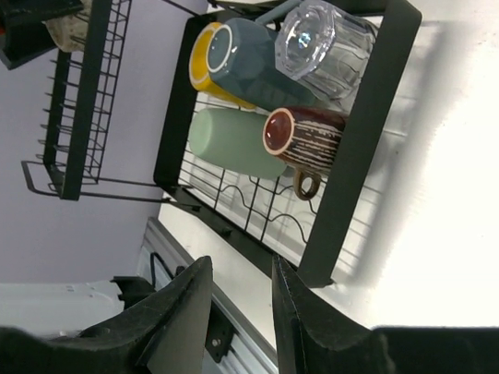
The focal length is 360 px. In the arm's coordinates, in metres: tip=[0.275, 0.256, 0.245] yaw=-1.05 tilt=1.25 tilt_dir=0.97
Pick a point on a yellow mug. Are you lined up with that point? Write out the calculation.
Yellow mug: at (200, 78)
Going straight down, the gripper lands at: (482, 269)
Gap right in the image ≈ -0.245 m
Gap up in the image ≈ 0.234 m
Image right, in the arm's axes = (cos(yaw), sin(yaw)) = (cos(-1.05), sin(-1.05)) = (0.498, -0.867)
Image up, in the arm's axes = (-sin(yaw), cos(yaw)) = (0.867, 0.498)
Move = gap right × image right + gap up × image up = -0.245 × (0.498, -0.867) + 0.234 × (0.867, 0.498) = (0.081, 0.329) m
New position = tip + move = (0.275, 0.256) + (0.081, 0.329) = (0.356, 0.585) m
Length of the move = √(0.081² + 0.329²) = 0.339 m
Lined up (within 0.02 m)? 0.339 ≥ 0.02, so no
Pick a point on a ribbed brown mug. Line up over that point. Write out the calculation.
Ribbed brown mug: at (302, 136)
Going straight down, the gripper lands at: (482, 269)
Gap right in the image ≈ -0.087 m
Gap up in the image ≈ 0.112 m
Image right, in the arm's axes = (cos(yaw), sin(yaw)) = (cos(-1.05), sin(-1.05)) = (0.498, -0.867)
Image up, in the arm's axes = (-sin(yaw), cos(yaw)) = (0.867, 0.498)
Move = gap right × image right + gap up × image up = -0.087 × (0.498, -0.867) + 0.112 × (0.867, 0.498) = (0.054, 0.131) m
New position = tip + move = (0.275, 0.256) + (0.054, 0.131) = (0.329, 0.387) m
Length of the move = √(0.054² + 0.131²) = 0.142 m
Lined up before moving (within 0.02 m)? 0.142 ≥ 0.02, so no
